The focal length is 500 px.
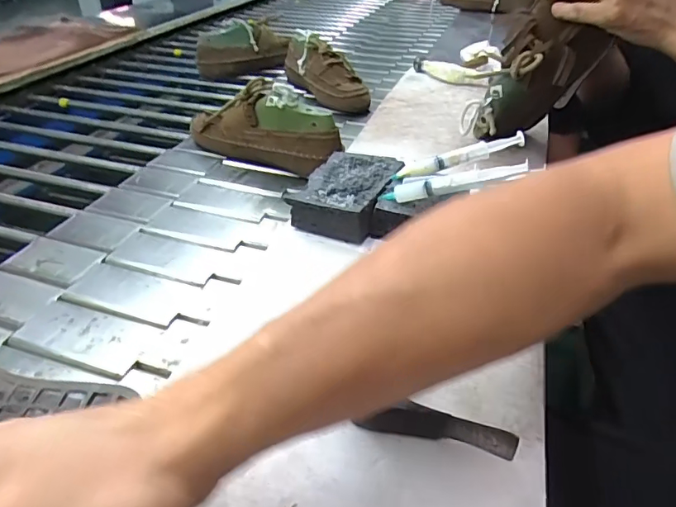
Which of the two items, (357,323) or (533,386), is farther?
(533,386)

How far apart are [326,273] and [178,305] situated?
14.9 centimetres

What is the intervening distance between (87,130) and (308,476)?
784 mm

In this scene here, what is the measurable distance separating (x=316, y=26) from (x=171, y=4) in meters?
0.675

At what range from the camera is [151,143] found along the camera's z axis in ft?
2.663

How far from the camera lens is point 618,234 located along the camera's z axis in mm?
254

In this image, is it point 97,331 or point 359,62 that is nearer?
point 97,331

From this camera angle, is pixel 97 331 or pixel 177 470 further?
pixel 97 331

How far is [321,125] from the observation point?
660mm

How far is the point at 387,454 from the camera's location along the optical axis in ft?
1.001

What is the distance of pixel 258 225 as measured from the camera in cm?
61.5

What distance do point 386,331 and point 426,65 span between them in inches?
31.69

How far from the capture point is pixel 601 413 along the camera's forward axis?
90.6 centimetres

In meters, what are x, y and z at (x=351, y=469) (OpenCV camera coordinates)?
(0.008, 0.129, 0.298)

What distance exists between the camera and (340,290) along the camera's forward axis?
0.772 ft

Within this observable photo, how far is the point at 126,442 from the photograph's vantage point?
185 millimetres

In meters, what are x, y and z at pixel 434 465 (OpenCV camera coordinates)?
(0.058, 0.128, 0.300)

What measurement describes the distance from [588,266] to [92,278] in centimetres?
47.3

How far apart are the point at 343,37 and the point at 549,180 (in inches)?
49.66

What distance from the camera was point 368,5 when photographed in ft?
6.273

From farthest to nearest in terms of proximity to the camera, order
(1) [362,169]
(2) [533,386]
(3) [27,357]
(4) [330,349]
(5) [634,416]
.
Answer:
(5) [634,416] → (1) [362,169] → (3) [27,357] → (2) [533,386] → (4) [330,349]

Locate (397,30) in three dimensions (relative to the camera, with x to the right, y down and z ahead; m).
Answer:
(0.180, -0.667, 1.496)

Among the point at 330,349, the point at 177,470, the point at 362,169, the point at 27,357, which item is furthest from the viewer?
the point at 362,169
